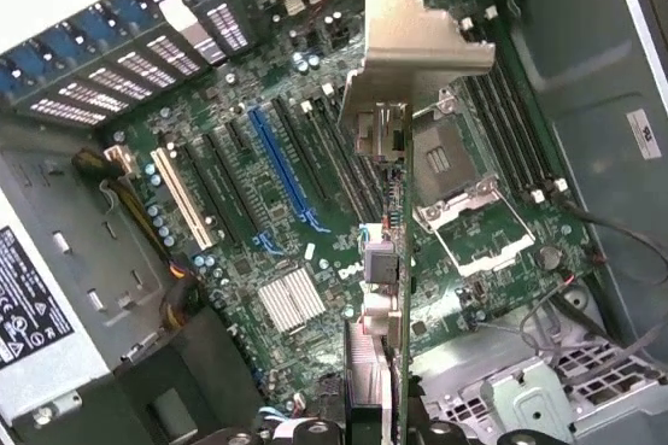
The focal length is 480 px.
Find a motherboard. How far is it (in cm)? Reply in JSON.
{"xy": [255, 186], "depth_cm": 38.6}
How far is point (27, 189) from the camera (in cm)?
26.3
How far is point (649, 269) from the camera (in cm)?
33.8
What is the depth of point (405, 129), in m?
0.116
